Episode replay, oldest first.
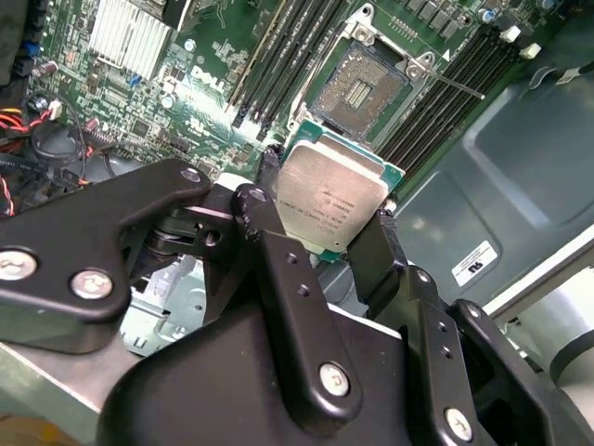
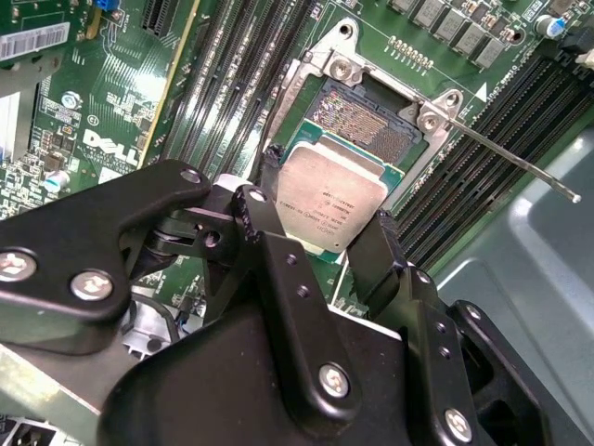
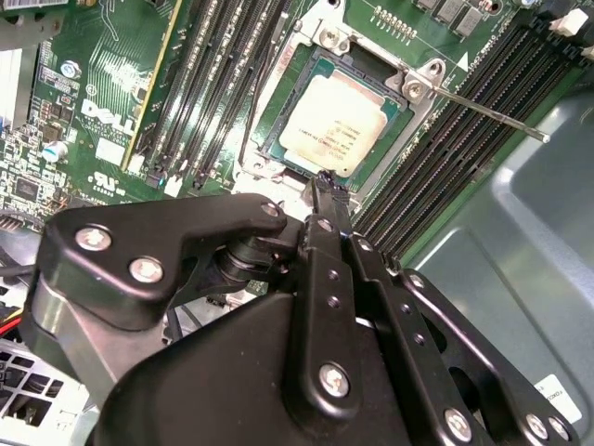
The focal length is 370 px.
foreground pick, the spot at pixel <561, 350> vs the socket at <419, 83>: The spot at pixel <561, 350>.
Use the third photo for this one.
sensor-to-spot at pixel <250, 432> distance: 55 millimeters.
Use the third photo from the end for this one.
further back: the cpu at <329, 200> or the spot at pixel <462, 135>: The spot at pixel <462, 135>.
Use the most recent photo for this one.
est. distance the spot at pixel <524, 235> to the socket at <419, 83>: 85 millimeters.
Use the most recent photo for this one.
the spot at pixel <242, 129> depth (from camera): 184 millimeters.
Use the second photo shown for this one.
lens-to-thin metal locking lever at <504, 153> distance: 128 millimeters.
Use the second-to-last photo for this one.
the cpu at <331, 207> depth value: 147 millimeters.
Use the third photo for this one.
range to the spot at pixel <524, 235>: 168 millimeters.
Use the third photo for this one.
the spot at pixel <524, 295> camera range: 155 millimeters.
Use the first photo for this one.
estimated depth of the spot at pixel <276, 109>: 280 millimeters.
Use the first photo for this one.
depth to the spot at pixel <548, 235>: 190 millimeters.
